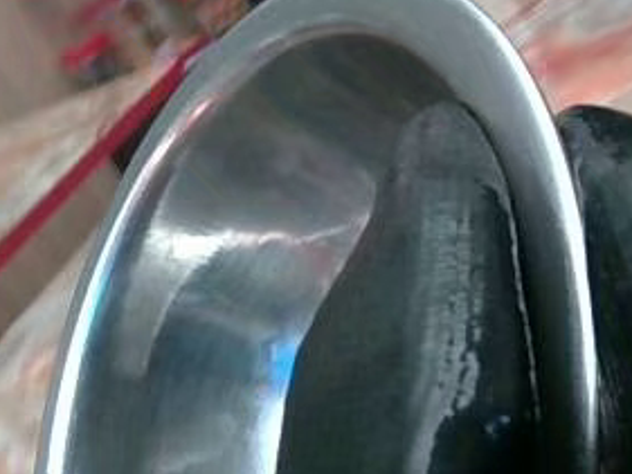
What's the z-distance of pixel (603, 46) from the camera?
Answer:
20.2 in
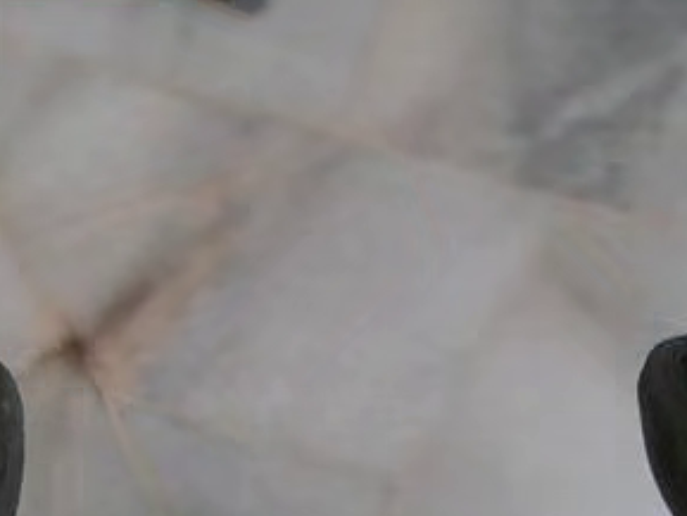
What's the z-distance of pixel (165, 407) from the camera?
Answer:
28.1 in
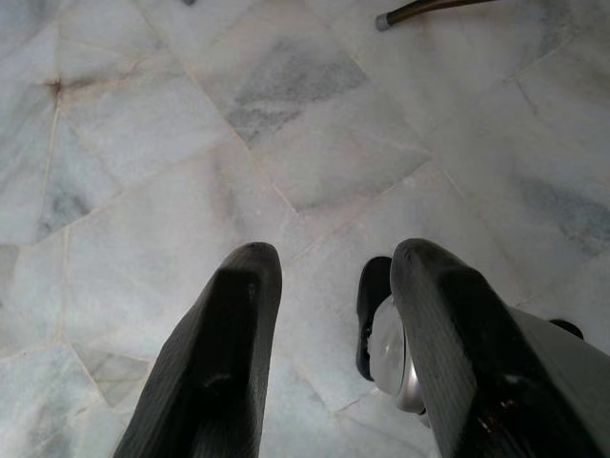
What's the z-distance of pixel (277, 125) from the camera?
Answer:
28.4 in
